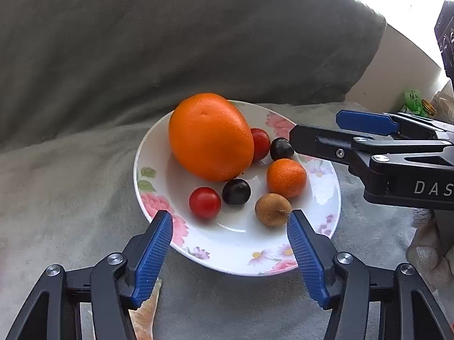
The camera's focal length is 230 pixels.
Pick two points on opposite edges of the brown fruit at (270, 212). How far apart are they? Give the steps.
True span ≈ 2.8 cm
Endpoints: (265, 225), (279, 194)
Span in the image = √((279 − 265)² + (225 − 194)²) = 34 px
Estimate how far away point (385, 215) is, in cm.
22.2
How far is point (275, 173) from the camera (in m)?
0.193
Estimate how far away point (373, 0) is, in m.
1.091
